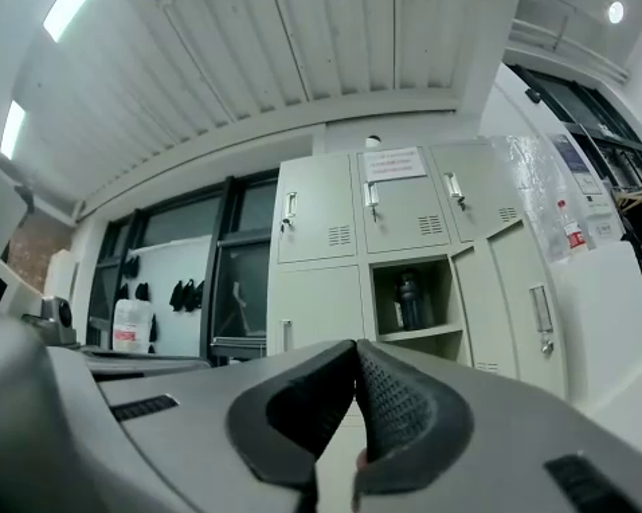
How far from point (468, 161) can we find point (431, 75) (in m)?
1.543

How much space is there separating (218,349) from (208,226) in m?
1.211

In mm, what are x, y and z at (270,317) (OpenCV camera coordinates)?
(-161, 193, 638)

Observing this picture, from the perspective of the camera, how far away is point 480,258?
43.9cm

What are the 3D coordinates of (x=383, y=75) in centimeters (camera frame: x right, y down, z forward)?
(51.6, -164.1, 137.4)

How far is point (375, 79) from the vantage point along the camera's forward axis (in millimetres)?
1420

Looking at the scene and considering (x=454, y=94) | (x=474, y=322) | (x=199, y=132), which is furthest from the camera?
(x=199, y=132)

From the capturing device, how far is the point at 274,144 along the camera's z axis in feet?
5.665

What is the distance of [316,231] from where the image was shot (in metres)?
0.694

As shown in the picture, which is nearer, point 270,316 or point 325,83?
point 270,316

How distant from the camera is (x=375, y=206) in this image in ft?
2.203

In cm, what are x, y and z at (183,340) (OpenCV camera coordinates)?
(-132.6, 81.0, 175.6)

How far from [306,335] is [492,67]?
236.2 centimetres

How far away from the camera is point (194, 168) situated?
6.084ft

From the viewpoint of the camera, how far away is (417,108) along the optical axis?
147.5cm

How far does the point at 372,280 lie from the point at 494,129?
210.0 centimetres

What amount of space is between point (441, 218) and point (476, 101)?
6.022ft

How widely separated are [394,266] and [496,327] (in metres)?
0.373

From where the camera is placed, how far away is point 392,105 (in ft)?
4.868

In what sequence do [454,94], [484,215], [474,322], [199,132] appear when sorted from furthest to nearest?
[199,132]
[454,94]
[484,215]
[474,322]

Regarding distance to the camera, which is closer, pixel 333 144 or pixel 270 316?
pixel 270 316

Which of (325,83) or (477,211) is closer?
(477,211)

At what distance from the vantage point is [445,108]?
1.428 metres
